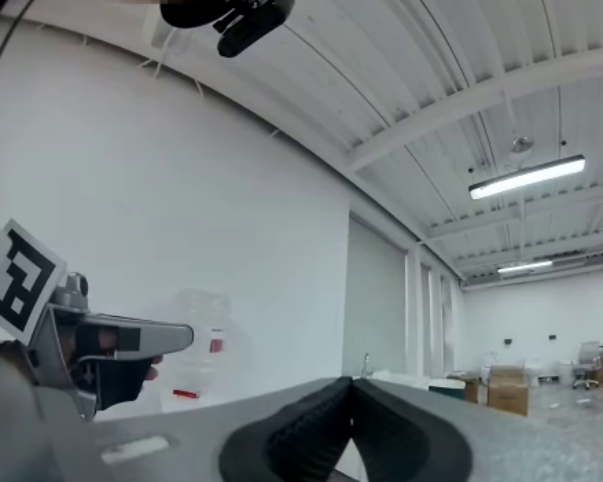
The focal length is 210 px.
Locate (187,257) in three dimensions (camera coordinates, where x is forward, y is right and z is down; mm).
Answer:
(1117, -628, 75)

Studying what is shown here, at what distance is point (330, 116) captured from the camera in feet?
5.568

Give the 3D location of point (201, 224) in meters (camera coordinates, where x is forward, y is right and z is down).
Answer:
(1.217, -0.587, -0.105)

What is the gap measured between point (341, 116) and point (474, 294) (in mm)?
5100

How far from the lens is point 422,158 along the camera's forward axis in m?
1.831

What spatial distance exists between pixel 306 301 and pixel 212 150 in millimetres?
1247

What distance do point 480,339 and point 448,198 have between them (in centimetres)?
390.4

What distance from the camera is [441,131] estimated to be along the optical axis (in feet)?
4.922

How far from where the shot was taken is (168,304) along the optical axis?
3.238 ft

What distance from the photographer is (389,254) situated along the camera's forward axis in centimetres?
268.7

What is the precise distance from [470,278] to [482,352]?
189.2 centimetres

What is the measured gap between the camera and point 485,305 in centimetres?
358.5

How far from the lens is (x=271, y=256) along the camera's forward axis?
1435 millimetres

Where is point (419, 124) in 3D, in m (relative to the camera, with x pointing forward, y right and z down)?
(1.365, 0.857, -0.950)

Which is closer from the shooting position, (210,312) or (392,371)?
(210,312)

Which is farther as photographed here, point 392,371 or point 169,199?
point 392,371

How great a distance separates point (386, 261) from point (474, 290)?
3515 mm

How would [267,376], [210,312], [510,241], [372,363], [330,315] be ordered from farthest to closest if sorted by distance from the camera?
[510,241] → [372,363] → [330,315] → [267,376] → [210,312]

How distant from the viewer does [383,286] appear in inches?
93.82

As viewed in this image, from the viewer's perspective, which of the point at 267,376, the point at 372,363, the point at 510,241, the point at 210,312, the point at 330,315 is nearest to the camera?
the point at 210,312

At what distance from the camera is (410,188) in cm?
225.8

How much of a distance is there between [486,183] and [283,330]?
219.5 cm
